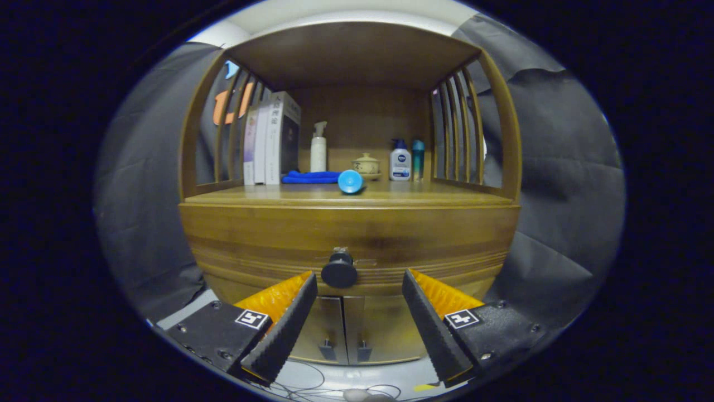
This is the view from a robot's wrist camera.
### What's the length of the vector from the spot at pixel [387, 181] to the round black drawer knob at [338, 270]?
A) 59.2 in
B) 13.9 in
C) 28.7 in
B

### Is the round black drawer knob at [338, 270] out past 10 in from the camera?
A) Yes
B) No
B

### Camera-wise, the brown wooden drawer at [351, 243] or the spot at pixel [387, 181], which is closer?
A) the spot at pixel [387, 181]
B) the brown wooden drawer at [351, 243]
B

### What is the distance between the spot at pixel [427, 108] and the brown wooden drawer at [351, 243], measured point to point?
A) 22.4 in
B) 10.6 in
A

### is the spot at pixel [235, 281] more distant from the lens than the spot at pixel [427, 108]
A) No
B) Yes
A

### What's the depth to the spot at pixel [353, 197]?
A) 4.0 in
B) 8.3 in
B

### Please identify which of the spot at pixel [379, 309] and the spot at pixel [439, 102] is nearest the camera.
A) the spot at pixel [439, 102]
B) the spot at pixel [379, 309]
B

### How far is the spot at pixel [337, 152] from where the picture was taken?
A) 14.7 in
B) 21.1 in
B

